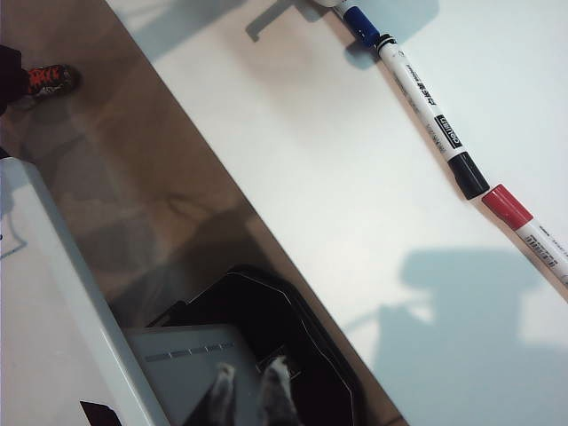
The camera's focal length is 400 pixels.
Horizontally, the marker at (500, 200) is offset from the gripper to the right.
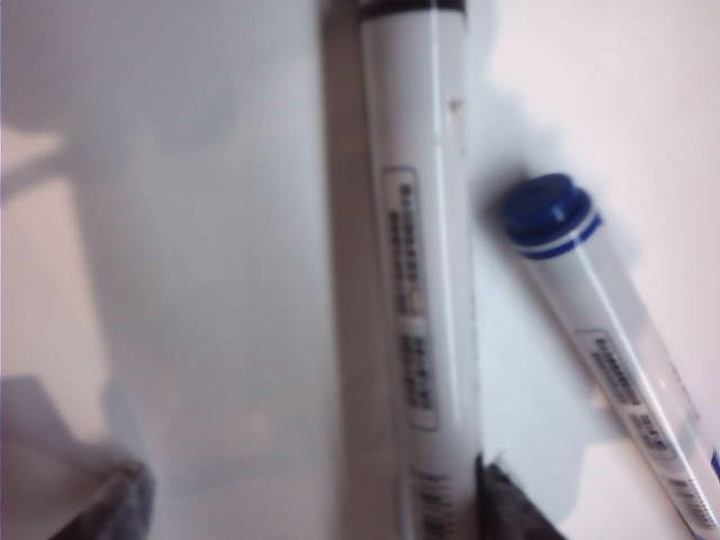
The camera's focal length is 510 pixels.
Horizontally, the marker at (413, 38) is offset from the gripper to the right.
